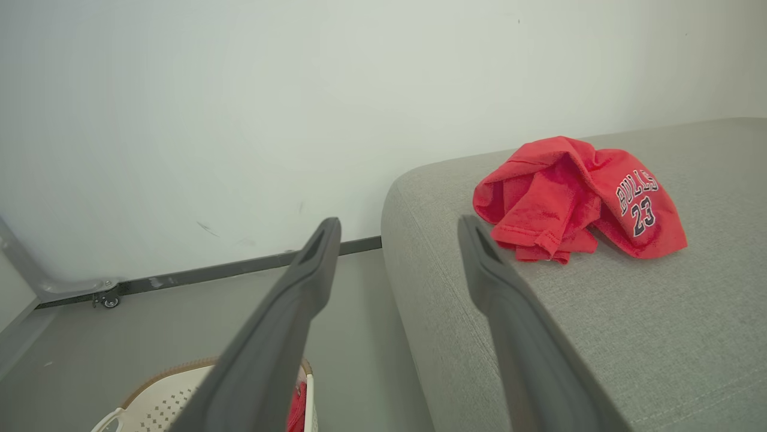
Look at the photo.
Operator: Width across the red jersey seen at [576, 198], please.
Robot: ~11.4 cm
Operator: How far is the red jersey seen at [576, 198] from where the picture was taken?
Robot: ~28.4 cm
